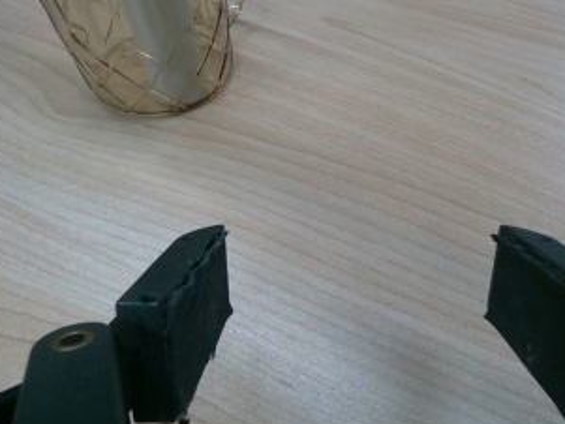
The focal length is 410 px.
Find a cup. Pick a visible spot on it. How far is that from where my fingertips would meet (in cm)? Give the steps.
Where the fingertips would meet: at (356, 248), depth ≈ 11.2 cm
Cup: at (149, 45), depth ≈ 16.3 cm
Ahead = object depth − fingertip depth = 16.3 − 11.2 = 5.1 cm
Right of the fingertips ≈ -7.9 cm
Down from the fingertips ≈ -7.8 cm
Distance = √(ahead² + right² + down²) = √(5.1² + (-7.9)² + (-7.8)²) = 12.2 cm
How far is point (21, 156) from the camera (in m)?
0.175
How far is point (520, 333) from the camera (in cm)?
8.6
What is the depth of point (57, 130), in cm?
18.3
